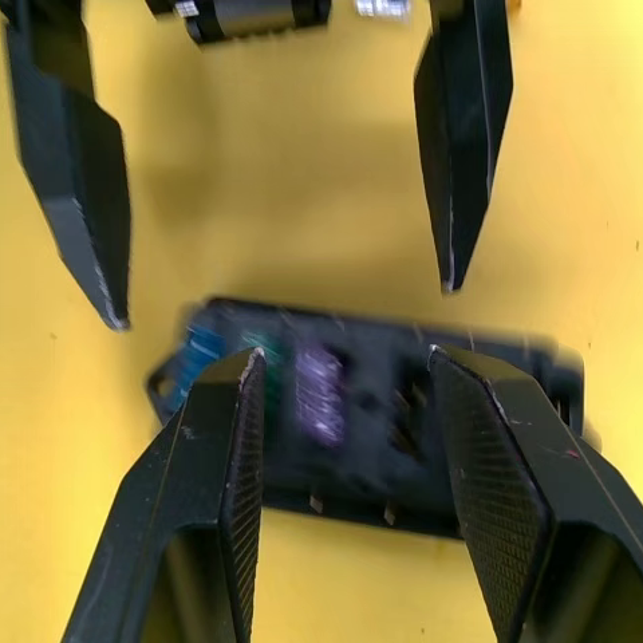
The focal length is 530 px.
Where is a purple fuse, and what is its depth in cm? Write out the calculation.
Position in the image: (318, 365)
Endpoints: (317, 344), (320, 443)
Size in pixels = √((320 - 317)² + (443 - 344)²) = 99 px
True size ≈ 2.2 cm
Distance = focal length × true size / size in pixels = 530 × 2.2 / 99 = 11.8 cm
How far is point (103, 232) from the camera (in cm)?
11.3
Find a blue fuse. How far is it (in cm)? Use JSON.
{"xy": [204, 347], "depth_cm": 12.4}
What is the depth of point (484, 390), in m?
0.075
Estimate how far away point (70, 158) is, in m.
0.107
